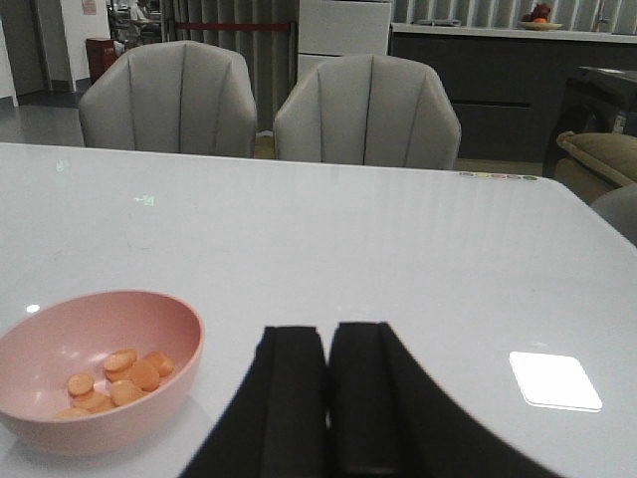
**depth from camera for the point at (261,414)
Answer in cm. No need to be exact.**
8cm

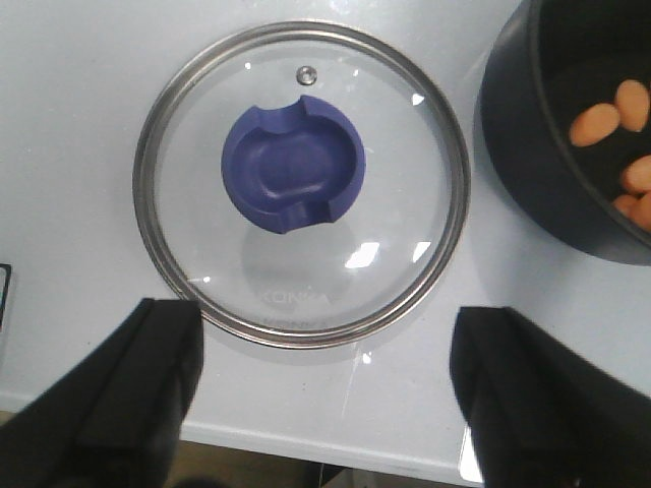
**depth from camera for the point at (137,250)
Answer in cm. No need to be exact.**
26cm

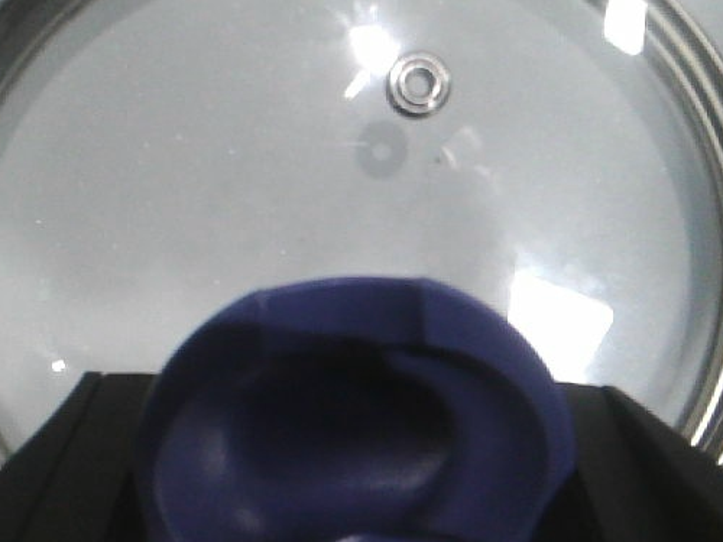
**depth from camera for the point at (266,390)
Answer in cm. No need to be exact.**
10cm

